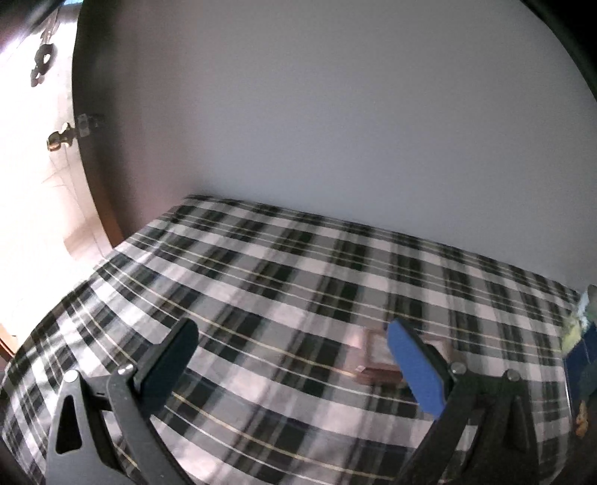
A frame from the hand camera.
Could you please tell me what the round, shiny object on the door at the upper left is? It is a door knob.
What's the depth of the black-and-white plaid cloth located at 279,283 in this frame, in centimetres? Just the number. 21.2
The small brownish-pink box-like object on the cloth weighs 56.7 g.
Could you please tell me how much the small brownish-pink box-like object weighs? It weighs 56.7 g.
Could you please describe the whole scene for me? A black, white and grey plaid cloth covers a broad flat surface beside a plain grey wall, with a door with a round knob at the upper left. The dark fingers of a gripper reach in from the bottom, and a small brownish-pink box-like object sits on the cloth near the right finger. Some partly visible items, including something blue, are at the right edge.
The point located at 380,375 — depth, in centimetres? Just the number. 13.0
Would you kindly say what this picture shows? The picture shows a robot gripper over a plaid-covered surface next to a plain grey wall, with a small brownish-pink box-like object lying on the cloth.
